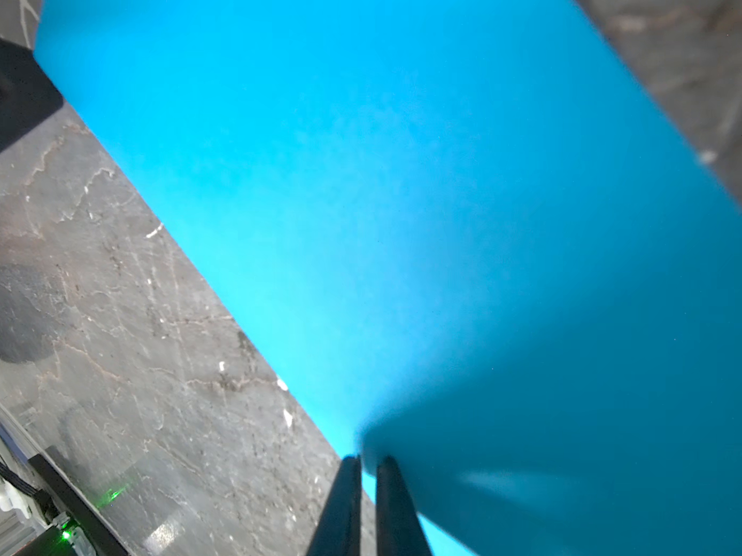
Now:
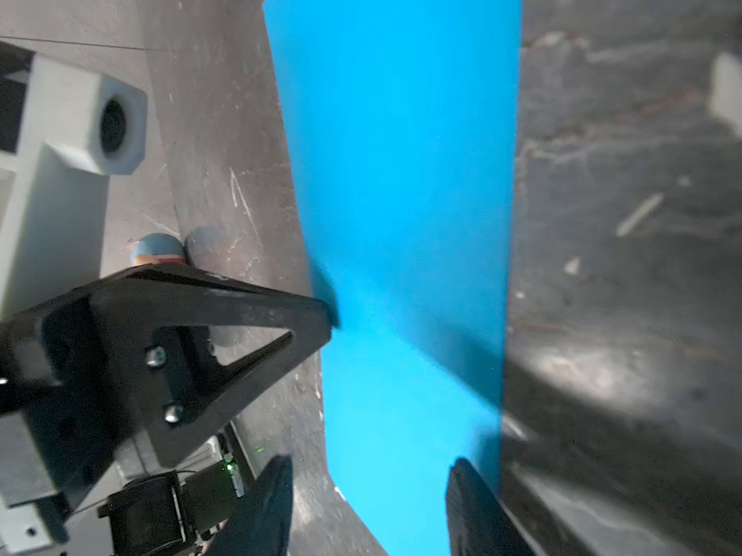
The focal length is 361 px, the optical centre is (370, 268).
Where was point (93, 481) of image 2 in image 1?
out of view
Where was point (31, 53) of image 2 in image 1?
moved
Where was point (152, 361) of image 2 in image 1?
out of view
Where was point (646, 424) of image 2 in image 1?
moved
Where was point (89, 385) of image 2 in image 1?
out of view
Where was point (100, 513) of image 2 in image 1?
out of view
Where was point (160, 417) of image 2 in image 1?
out of view
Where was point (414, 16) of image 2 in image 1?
out of view
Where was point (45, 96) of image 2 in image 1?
out of view
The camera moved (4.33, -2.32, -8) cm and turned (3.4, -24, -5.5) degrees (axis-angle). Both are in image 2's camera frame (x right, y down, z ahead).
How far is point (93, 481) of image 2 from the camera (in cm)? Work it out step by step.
Same point in image 1: out of view, so can't triangulate
Depth ~ 12.5 cm
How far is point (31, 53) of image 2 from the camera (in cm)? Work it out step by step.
Same point in image 1: it moved, so can't triangulate
Depth ~ 11.1 cm
